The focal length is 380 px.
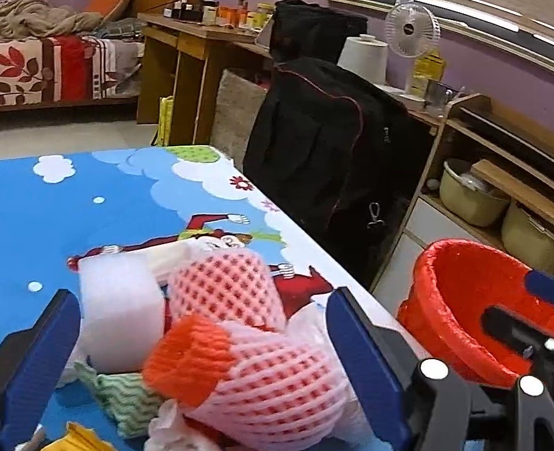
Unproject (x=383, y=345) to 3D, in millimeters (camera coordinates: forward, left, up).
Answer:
(92, -28, -31)

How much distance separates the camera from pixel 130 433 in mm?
186

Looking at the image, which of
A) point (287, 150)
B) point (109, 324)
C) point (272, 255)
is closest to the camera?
point (109, 324)

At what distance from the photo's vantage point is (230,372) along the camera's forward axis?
18.1 centimetres

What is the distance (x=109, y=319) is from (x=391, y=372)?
0.597ft

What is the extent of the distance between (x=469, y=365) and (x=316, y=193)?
0.726m

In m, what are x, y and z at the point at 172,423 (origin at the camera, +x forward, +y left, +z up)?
(0.183, 0.053, -0.111)

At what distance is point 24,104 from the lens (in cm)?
171.5

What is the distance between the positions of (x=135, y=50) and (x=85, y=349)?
2.232 meters

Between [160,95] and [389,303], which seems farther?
[160,95]

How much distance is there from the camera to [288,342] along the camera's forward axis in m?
0.206

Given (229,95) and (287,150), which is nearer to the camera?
(287,150)

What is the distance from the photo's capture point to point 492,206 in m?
0.810

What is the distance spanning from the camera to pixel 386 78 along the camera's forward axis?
117.5 cm

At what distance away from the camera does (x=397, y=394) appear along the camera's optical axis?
0.256 ft

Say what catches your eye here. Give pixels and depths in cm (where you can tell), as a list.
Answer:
- green wrapper (126, 398): 19.1 cm
- black bag (327, 150): 93.0 cm
- white foam block (116, 315): 21.2 cm
- desk (193, 64)

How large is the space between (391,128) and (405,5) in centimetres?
36.8

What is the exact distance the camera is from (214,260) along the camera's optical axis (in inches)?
10.76
